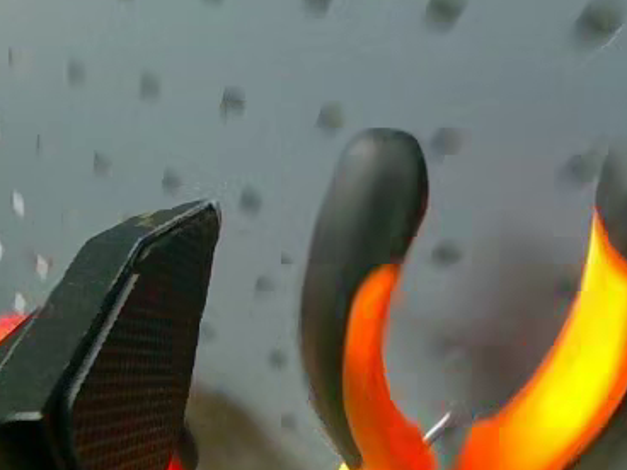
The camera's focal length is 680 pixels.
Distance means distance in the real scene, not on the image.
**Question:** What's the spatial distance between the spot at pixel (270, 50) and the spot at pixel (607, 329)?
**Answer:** 7.6 cm

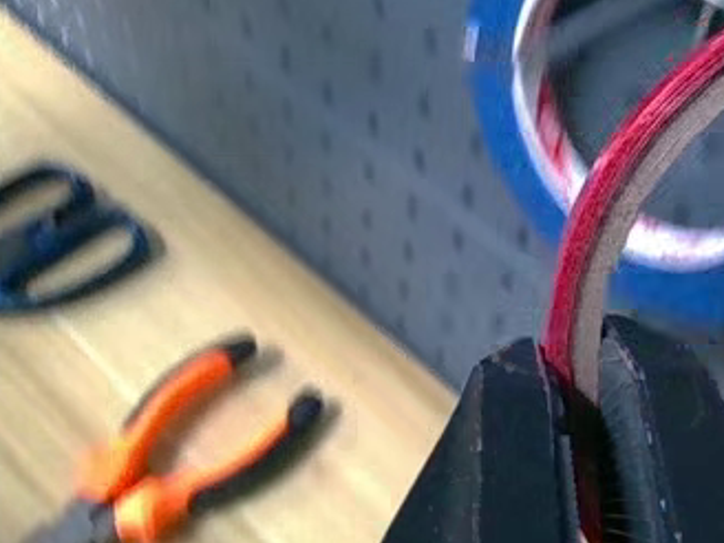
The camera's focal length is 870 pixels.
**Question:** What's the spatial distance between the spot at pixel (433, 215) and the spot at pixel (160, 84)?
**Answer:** 20.4 cm

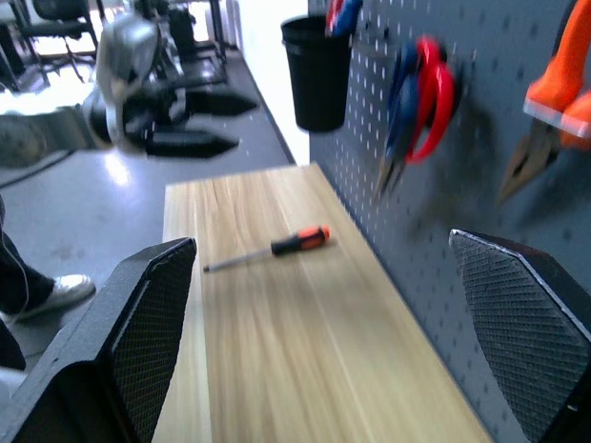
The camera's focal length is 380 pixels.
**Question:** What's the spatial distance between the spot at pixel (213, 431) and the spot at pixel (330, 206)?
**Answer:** 37.6 cm

